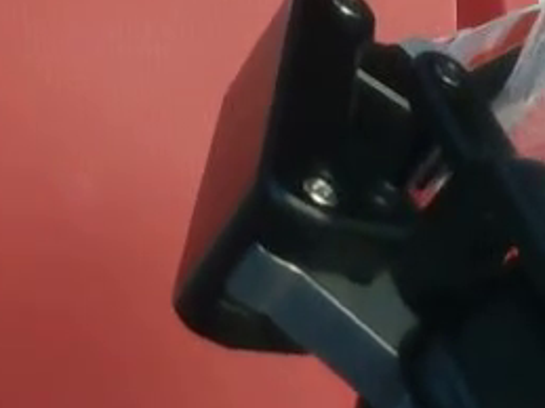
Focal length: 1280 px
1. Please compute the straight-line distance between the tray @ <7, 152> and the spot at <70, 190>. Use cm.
2.7
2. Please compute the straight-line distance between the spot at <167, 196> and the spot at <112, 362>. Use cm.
6.9
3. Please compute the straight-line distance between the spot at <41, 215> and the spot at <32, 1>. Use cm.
8.2
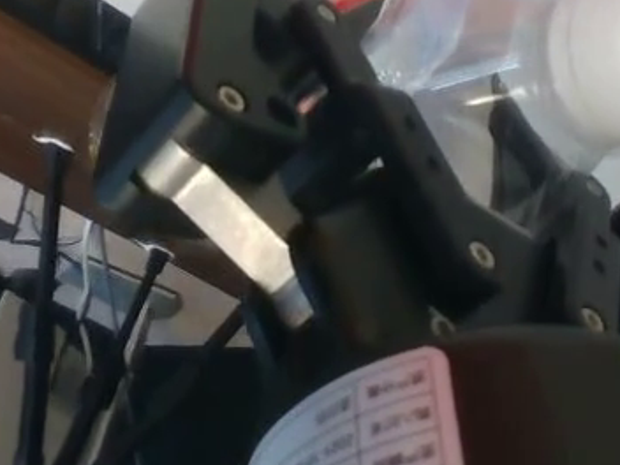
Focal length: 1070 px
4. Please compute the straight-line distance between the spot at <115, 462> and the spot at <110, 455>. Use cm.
1.3
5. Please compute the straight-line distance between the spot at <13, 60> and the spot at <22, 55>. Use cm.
2.1
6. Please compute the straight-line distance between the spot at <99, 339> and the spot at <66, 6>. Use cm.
93.9
